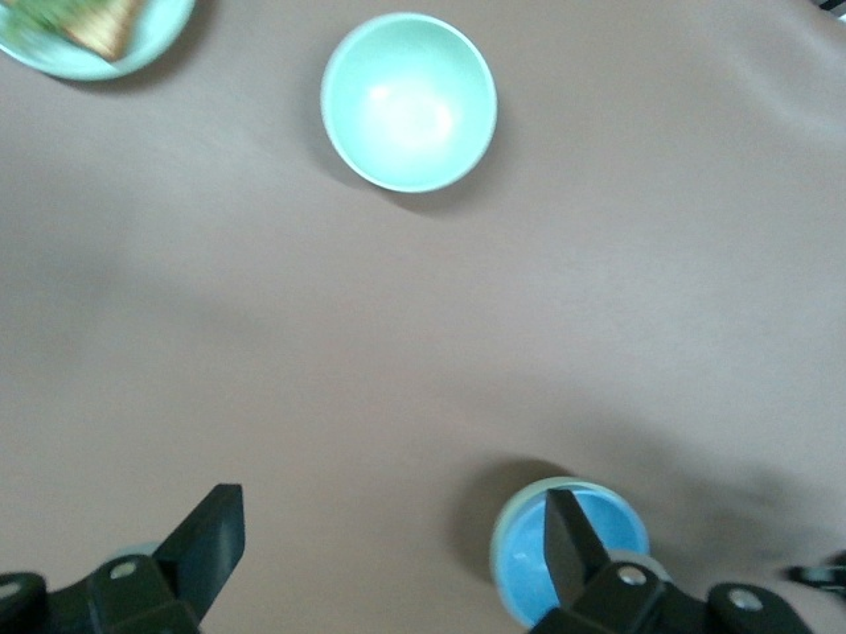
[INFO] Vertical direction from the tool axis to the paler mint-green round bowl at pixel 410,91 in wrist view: up
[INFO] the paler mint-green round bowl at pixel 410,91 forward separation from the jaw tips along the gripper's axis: 300 mm
